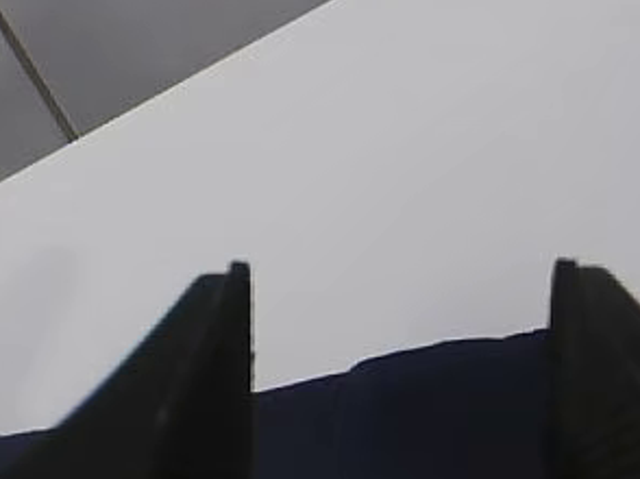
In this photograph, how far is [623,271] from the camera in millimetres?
508

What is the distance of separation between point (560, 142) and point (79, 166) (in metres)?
0.32

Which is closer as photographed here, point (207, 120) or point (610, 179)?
point (610, 179)

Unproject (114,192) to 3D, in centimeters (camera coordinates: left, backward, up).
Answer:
(12.7, -67.7, 3.0)

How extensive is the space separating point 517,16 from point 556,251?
0.692 ft

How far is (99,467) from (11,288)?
583 millimetres

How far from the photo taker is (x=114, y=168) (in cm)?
69.4

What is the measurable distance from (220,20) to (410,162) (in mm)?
655

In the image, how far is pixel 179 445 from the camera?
89 mm

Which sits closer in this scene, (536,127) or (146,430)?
(146,430)

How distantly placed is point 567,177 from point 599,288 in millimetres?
467

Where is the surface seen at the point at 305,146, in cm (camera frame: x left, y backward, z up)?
(0.9, -65.0, 5.6)

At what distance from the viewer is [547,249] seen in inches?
20.97

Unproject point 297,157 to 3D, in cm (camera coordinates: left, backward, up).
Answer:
(1.4, -64.5, 4.9)

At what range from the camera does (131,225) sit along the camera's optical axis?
0.65 m

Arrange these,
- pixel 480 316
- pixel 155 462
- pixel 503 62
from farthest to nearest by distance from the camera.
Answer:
1. pixel 503 62
2. pixel 480 316
3. pixel 155 462

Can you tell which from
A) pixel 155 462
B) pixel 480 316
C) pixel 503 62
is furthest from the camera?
pixel 503 62

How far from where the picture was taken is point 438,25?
697 mm

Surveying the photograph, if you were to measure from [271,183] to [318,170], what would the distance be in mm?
30

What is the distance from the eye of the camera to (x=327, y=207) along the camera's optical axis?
0.60 meters

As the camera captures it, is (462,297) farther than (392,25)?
No

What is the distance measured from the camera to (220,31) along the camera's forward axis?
1.22 meters

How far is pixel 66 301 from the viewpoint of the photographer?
0.62 m
